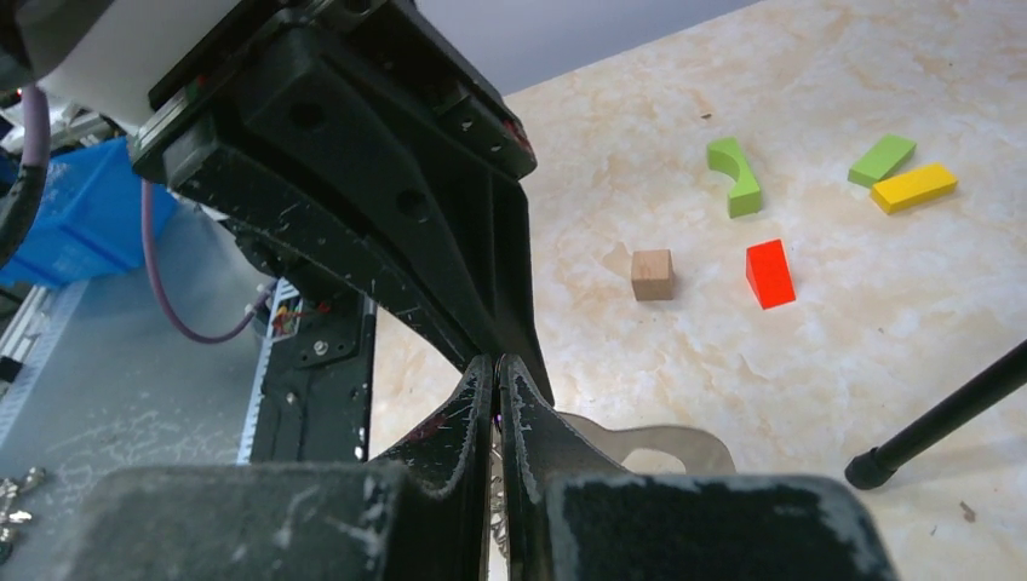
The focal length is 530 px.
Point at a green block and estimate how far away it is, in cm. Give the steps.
Position in the image: (889, 154)
Edge pixels: (856, 183), (905, 139)
Size in pixels = √((905 - 856)² + (183 - 139)²) = 66 px
True size ≈ 5.5 cm
Distance from the camera = focal length × true size / size in pixels = 530 × 5.5 / 66 = 44.2 cm
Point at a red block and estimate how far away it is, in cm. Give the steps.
Position in the image: (768, 275)
Edge pixels: (760, 244), (775, 305)
Size in pixels = √((775 - 760)² + (305 - 244)²) = 63 px
True size ≈ 4.8 cm
Distance from the camera = focal length × true size / size in pixels = 530 × 4.8 / 63 = 40.4 cm
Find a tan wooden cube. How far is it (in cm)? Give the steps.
Position in the image: (650, 260)
Edge pixels: (651, 251), (654, 299)
Size in pixels = √((654 - 651)² + (299 - 251)²) = 48 px
True size ≈ 3.9 cm
Distance from the camera = focal length × true size / size in pixels = 530 × 3.9 / 48 = 43.1 cm
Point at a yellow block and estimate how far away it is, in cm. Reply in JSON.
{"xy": [925, 184], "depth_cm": 39.9}
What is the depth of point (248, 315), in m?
0.571
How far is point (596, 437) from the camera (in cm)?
38.1
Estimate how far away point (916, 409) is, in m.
0.324
